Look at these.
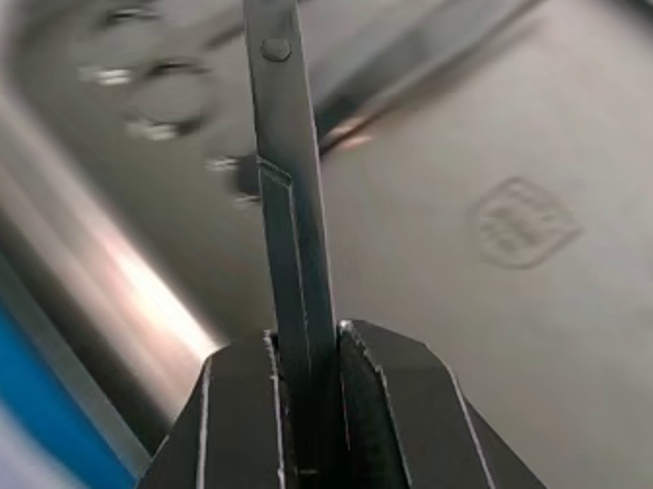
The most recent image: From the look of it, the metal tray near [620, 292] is 18.2 cm from the camera.
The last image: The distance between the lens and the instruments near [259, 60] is 10.5 cm.
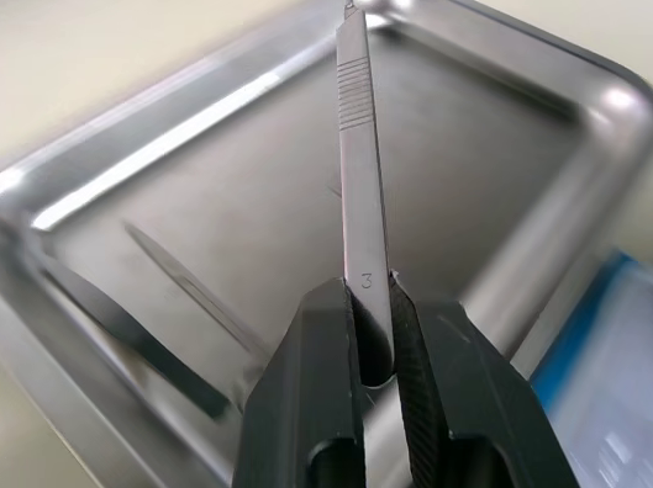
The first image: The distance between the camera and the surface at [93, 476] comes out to 12.6 cm.
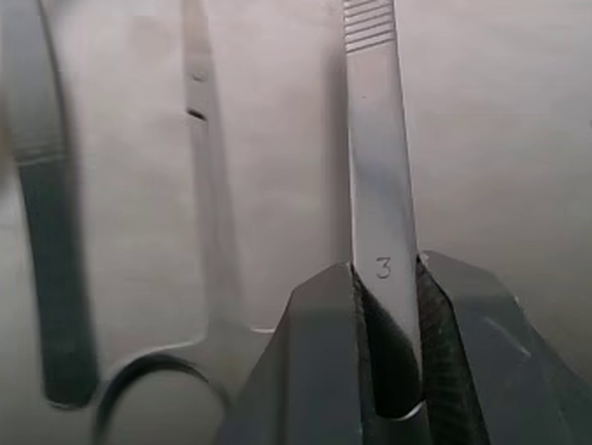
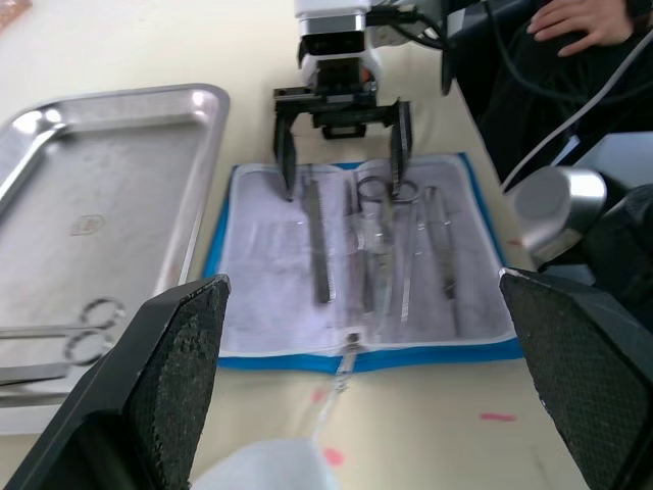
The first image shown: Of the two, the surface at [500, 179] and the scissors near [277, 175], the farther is the surface at [500, 179].
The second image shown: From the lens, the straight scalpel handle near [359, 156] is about 11.7 cm away.
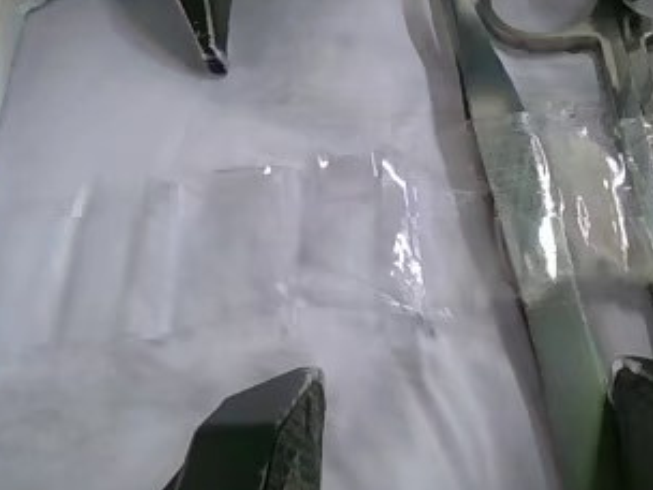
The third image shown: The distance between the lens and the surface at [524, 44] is 15.7 cm.
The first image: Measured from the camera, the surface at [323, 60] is 20.7 cm away.
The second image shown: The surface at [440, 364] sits 6.8 cm from the camera.
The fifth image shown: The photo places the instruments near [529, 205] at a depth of 12.5 cm.
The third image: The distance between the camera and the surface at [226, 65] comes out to 14.9 cm.
